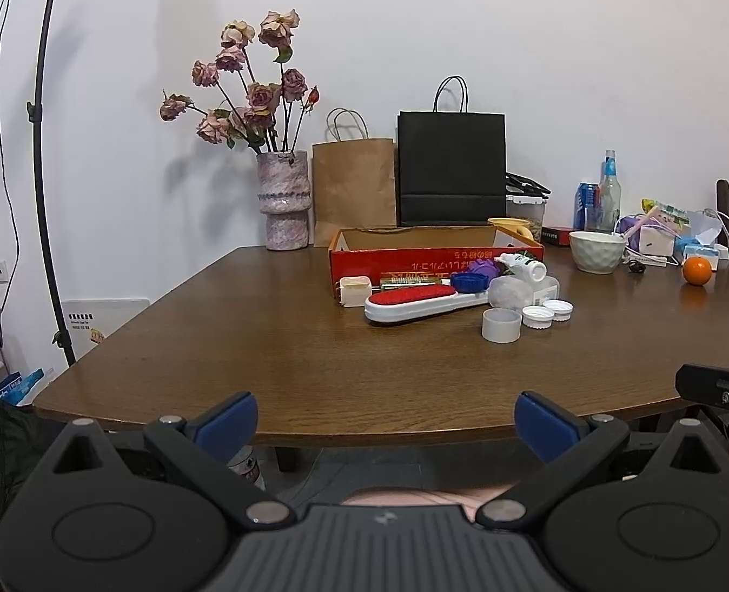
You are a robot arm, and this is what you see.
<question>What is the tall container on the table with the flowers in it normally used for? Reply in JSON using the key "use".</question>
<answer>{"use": "holding flowers"}</answer>
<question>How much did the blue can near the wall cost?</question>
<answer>Can't tell from the photo</answer>
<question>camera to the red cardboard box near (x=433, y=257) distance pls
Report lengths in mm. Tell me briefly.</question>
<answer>The depth is 588 millimeters.</answer>
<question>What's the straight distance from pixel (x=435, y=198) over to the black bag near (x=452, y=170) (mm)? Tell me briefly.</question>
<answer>My estimate is 78 millimeters.</answer>
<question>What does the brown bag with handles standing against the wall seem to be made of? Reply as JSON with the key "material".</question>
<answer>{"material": "paper"}</answer>
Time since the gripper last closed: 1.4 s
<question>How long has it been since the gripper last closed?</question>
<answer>1.4 s</answer>
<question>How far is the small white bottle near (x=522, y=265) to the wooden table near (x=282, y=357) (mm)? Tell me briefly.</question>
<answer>Roughly 325 millimeters.</answer>
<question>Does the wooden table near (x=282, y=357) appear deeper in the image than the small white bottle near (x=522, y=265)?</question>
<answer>Nope.</answer>
